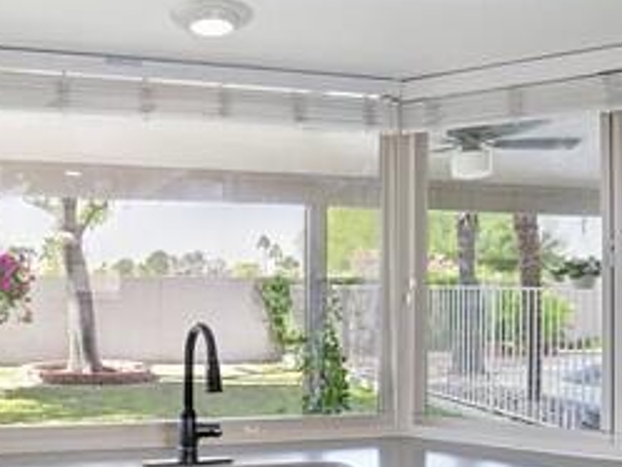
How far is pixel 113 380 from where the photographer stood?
7.78 ft

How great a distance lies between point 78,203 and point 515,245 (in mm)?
1433

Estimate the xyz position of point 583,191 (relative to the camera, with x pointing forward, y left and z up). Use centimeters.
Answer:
(258, -83, 13)

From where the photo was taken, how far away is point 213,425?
2228 millimetres

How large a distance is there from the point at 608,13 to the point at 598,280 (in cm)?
83

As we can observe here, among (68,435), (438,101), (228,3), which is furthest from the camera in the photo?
(438,101)

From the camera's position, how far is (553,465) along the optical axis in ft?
7.60

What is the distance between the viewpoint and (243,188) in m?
2.58

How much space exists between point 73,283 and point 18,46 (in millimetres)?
745

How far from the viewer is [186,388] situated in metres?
2.21

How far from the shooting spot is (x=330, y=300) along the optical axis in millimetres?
2685

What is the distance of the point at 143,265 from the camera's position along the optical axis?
95.3 inches

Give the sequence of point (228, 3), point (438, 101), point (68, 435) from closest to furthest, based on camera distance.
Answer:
point (228, 3) < point (68, 435) < point (438, 101)

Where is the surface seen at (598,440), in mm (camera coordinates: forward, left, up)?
(2462, -847, -634)

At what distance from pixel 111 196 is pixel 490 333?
4.38 feet

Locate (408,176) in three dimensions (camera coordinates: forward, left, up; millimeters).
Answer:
(2746, -319, 195)

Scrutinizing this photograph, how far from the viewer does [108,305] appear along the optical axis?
2.38 m

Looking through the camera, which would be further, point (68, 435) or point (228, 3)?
point (68, 435)

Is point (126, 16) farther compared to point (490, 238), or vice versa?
point (490, 238)

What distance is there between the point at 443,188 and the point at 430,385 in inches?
26.7

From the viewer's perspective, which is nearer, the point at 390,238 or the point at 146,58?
the point at 146,58

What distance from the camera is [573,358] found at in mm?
2559

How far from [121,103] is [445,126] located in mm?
1066
